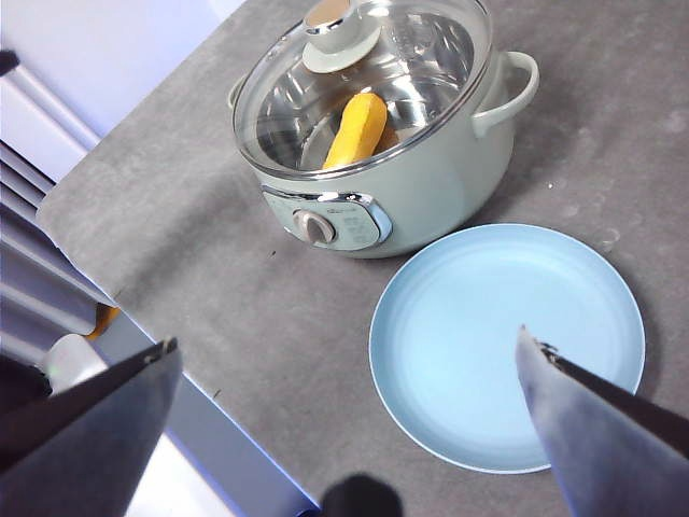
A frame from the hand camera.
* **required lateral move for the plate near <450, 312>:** right
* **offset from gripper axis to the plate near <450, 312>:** 0.083 m right; 0.120 m down
